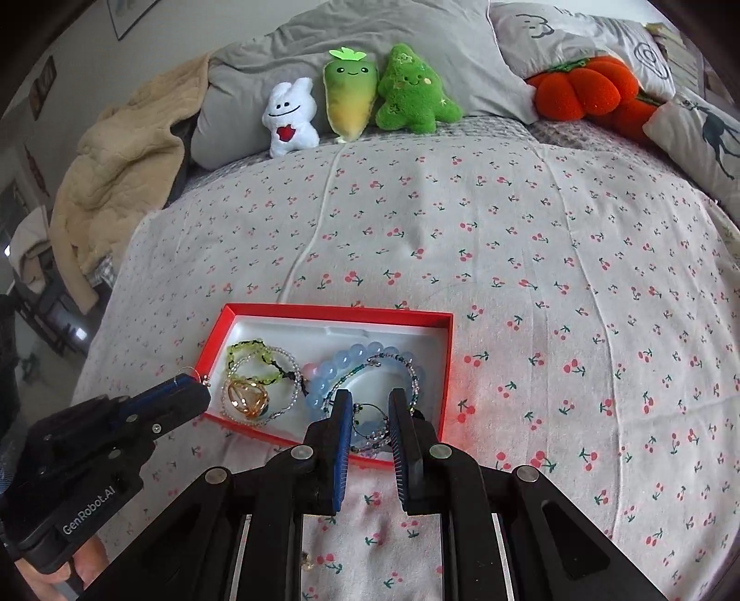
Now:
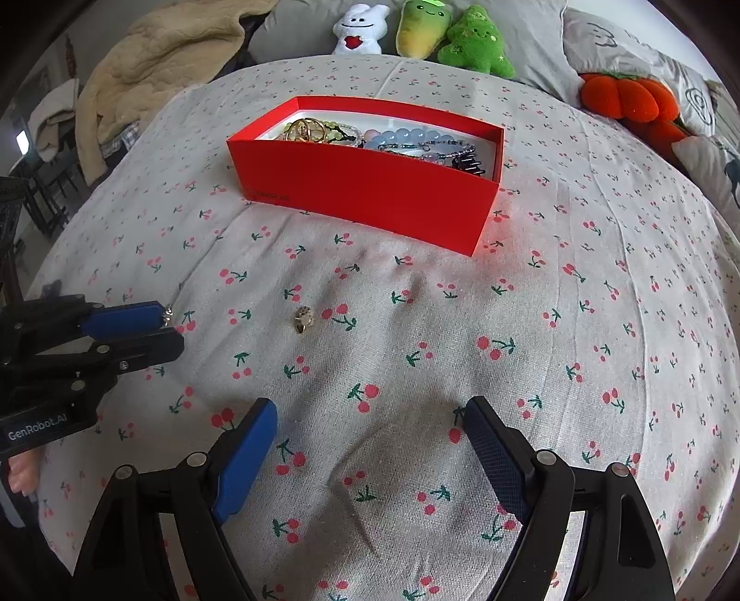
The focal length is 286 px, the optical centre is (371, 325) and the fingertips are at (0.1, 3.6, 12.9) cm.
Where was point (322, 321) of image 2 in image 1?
[318, 565]
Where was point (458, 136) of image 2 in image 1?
[404, 340]
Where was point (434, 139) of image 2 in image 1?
[378, 353]
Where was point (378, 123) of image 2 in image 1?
[315, 334]
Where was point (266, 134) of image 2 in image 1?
[212, 375]
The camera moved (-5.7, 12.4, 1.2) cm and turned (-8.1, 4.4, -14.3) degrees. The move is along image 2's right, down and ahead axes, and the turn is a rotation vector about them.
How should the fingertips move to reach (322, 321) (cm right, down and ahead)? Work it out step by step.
Match in image 1: (318, 565)
Lens distortion: too large to triangulate
Depth by eye ≈ 14.2 cm
Right of the camera = (x - centre x) · depth / focal length = (322 - 371) · 14.2 / 286 = -2.4 cm
Down from the camera = (y - centre y) · depth / focal length = (321 - 325) · 14.2 / 286 = -0.2 cm
From the fingertips = (right, down, depth) - fingertips = (-2.4, -0.2, 14.2) - (0.1, 3.6, 12.9) = (-2.5, -3.8, 1.3) cm
If I closed now, would that point be between the fingertips? no
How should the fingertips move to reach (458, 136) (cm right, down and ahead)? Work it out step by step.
Match in image 1: (404, 340)
Lens distortion: too large to triangulate
Depth by eye ≈ 16.9 cm
Right of the camera ≈ 6.4 cm
Down from the camera ≈ -13.9 cm
From the fingertips = (right, down, depth) - fingertips = (6.4, -13.9, 16.9) - (0.1, 3.6, 12.9) = (6.3, -17.5, 4.0) cm
If I closed now, would that point be between the fingertips? no
